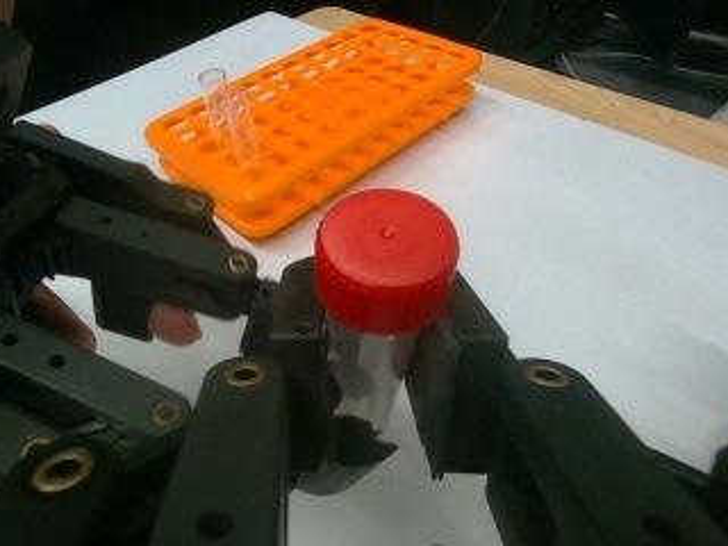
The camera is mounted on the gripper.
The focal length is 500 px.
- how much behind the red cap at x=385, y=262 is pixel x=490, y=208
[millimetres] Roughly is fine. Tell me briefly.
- Close to 270 mm.
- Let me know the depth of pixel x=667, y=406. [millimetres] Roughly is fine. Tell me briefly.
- Depth: 245 mm.
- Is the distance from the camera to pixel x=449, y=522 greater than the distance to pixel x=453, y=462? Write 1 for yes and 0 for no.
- 1
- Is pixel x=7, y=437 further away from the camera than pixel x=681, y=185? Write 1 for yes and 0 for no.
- 0
